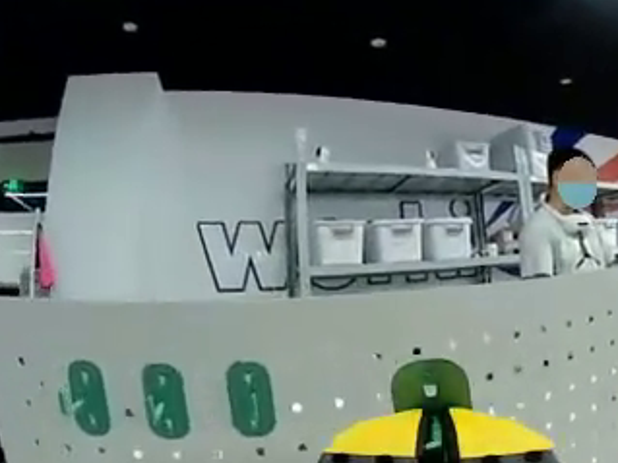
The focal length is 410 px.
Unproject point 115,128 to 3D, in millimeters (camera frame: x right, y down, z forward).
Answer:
(-1432, -683, 2643)

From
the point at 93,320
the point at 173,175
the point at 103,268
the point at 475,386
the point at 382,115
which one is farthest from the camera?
the point at 382,115

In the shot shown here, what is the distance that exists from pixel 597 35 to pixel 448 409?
3.230m

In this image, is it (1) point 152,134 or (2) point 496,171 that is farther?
(1) point 152,134

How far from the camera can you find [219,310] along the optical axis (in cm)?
23.0

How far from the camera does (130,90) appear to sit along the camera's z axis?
2.713 m

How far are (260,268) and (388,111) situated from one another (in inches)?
61.50

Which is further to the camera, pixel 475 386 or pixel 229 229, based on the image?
pixel 229 229

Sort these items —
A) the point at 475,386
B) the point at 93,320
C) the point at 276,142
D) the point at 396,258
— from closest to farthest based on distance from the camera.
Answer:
the point at 93,320 < the point at 475,386 < the point at 396,258 < the point at 276,142

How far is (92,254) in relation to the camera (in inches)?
95.84

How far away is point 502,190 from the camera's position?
9.290 feet

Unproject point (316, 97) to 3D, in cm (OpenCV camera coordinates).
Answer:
(2.7, -100.9, 302.6)

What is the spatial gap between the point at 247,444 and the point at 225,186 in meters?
2.639

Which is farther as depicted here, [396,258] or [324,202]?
[324,202]

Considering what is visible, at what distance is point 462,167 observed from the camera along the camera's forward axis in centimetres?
249.6

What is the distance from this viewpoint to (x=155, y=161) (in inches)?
105.62

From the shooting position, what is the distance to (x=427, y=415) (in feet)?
0.345

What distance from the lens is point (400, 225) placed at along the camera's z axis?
7.392ft

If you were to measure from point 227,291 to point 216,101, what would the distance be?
52.51 inches

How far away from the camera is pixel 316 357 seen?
23.3cm

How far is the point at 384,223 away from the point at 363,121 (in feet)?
3.748

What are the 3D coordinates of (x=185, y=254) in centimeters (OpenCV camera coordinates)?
(-82.8, 15.3, 262.1)

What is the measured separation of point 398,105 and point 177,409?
3210 mm
